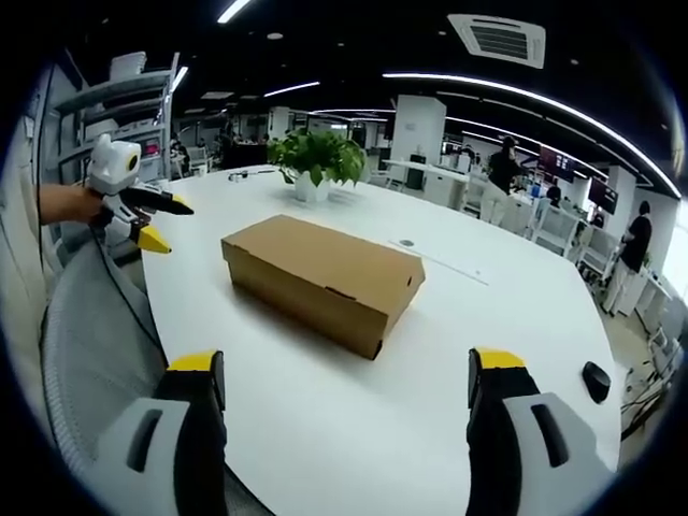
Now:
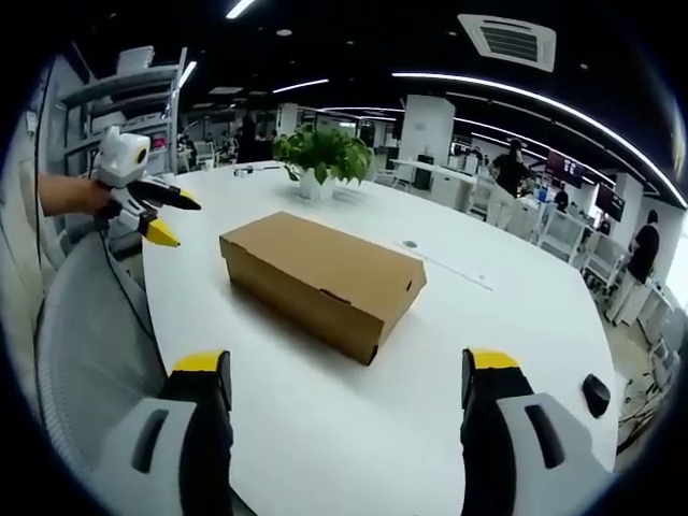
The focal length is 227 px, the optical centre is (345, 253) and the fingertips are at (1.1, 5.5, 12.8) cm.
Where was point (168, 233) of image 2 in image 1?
[159, 240]
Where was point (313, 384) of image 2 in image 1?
[320, 380]
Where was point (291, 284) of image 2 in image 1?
[295, 283]
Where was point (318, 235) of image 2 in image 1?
[318, 236]
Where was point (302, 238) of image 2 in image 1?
[303, 239]
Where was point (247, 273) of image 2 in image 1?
[252, 275]
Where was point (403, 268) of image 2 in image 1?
[403, 265]
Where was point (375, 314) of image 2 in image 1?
[380, 309]
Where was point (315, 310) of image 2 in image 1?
[320, 308]
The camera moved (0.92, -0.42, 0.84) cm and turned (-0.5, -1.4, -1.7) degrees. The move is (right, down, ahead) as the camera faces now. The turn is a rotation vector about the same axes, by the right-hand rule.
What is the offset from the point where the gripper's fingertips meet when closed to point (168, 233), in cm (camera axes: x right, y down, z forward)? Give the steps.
In image 1: (159, 240)
Lens distortion: too large to triangulate
Depth by eye ≈ 22.3 cm
Right of the camera ≈ -22.5 cm
Down from the camera ≈ -2.5 cm
From the fingertips = (right, down, depth) − fingertips = (-22.5, -2.5, 22.3) − (1.1, 5.5, 12.8) = (-23.6, -8.0, 9.5) cm
Between the fingers? no
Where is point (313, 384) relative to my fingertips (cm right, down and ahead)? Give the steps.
In image 1: (320, 380)
Lens distortion: too large to triangulate
Depth by eye ≈ 23.5 cm
Right of the camera ≈ -3.8 cm
Down from the camera ≈ 15.5 cm
From the fingertips = (right, down, depth) − fingertips = (-3.8, 15.5, 23.5) − (1.1, 5.5, 12.8) = (-4.9, 10.0, 10.7) cm
Between the fingers? no
